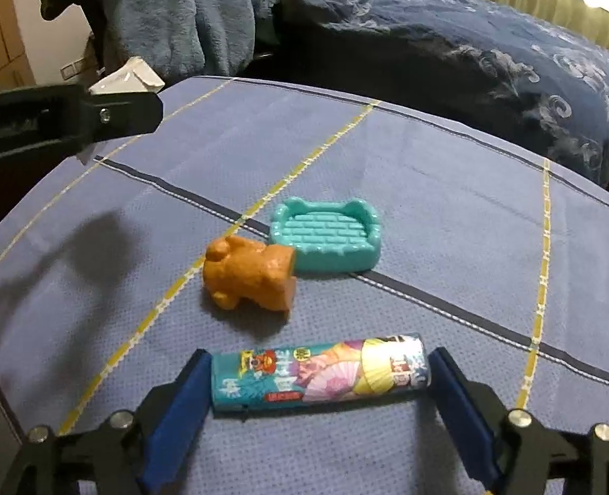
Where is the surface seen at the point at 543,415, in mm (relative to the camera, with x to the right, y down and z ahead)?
(99, 69, 94)

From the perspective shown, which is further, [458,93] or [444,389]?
[458,93]

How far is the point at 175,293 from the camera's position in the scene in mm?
141

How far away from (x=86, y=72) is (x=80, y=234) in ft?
6.54

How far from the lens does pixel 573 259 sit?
0.482 ft

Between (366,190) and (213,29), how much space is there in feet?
1.63

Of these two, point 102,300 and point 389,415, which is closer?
point 389,415

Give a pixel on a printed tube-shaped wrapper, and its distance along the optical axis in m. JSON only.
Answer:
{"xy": [318, 369], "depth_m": 0.107}

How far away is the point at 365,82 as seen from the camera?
0.47 metres

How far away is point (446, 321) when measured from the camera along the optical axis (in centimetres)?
12.7

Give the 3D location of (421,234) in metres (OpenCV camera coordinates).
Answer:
(0.060, -0.007, 0.161)

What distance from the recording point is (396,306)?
0.438 feet

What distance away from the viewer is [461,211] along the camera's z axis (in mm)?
172

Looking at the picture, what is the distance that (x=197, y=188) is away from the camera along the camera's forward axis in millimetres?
191

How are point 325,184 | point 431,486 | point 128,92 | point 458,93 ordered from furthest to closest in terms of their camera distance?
point 458,93
point 325,184
point 128,92
point 431,486

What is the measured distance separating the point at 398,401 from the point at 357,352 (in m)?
0.03

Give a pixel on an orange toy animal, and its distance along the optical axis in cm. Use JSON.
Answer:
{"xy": [249, 278], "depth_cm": 12.1}

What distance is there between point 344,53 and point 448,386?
52.5 centimetres

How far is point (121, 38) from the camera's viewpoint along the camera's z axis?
1.256ft
